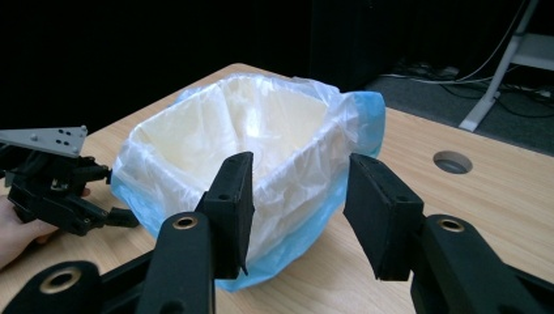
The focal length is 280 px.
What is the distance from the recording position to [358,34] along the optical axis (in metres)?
1.526

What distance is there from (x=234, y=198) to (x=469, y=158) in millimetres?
439

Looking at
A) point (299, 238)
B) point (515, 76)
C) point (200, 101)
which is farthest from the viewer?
point (515, 76)

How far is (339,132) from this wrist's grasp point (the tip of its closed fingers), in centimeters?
14.4

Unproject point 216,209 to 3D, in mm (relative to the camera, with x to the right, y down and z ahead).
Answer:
(-15, 13, 71)

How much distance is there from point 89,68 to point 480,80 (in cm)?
207.4

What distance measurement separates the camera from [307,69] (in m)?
1.622

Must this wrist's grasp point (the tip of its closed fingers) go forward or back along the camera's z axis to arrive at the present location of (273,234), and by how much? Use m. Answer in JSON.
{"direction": "forward", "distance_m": 0.099}

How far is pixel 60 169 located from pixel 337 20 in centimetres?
150.4

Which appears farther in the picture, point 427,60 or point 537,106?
point 427,60

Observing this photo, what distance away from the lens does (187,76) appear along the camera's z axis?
3.133 ft

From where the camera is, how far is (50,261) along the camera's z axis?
0.339m

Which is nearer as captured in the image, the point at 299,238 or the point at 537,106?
the point at 299,238

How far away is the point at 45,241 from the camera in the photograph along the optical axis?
1.152 ft

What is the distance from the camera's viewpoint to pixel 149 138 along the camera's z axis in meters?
0.283

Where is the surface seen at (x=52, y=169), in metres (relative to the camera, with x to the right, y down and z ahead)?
(-0.239, 0.012, 0.302)

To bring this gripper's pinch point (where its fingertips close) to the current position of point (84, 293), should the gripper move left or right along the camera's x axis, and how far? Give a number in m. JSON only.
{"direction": "left", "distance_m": 0.044}

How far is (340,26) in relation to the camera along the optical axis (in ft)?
4.932

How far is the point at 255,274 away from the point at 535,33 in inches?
82.71

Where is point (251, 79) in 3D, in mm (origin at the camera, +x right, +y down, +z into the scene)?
(-28, -92, 334)

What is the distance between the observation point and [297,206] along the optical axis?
0.221 metres

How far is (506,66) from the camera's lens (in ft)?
4.866

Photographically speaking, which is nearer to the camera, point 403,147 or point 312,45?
point 403,147

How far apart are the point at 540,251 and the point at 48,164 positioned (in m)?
0.524

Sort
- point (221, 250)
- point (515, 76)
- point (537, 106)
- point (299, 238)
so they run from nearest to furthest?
point (221, 250)
point (299, 238)
point (537, 106)
point (515, 76)

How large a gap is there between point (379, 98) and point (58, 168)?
0.336 meters

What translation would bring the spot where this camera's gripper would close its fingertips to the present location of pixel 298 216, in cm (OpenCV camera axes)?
(0.9, 3.9, 11.8)
